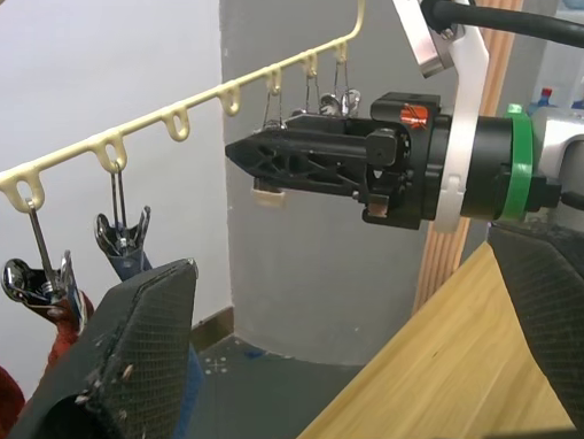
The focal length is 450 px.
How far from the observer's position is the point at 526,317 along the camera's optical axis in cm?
9.1

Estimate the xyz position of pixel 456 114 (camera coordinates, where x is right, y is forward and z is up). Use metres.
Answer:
(0.067, 0.180, 0.042)

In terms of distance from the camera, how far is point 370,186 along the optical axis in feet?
0.628

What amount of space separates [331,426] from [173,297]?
29.8 cm

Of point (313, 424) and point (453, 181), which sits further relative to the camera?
point (313, 424)

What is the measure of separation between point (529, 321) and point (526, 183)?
0.101 meters

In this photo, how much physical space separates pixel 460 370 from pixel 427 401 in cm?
5.2

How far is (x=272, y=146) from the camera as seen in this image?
0.198m

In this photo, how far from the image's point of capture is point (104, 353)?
67mm

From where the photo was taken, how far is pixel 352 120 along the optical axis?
21.4 centimetres

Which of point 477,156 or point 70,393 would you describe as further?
point 477,156

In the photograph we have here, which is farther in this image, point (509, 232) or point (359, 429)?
point (359, 429)

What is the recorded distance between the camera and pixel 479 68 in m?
0.176

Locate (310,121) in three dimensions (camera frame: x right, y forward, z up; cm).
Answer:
(0.9, 22.0, 4.8)

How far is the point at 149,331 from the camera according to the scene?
79mm

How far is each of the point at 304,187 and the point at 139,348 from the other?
0.459 ft

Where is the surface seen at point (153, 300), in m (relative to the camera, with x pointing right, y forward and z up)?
(-0.025, 0.083, -0.015)

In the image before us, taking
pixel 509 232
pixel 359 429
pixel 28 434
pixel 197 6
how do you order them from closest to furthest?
pixel 28 434 < pixel 509 232 < pixel 359 429 < pixel 197 6

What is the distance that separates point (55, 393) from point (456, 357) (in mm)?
408

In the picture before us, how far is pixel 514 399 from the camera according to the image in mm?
367

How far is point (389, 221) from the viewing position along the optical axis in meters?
0.201

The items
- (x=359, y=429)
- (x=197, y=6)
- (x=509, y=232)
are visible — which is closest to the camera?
(x=509, y=232)
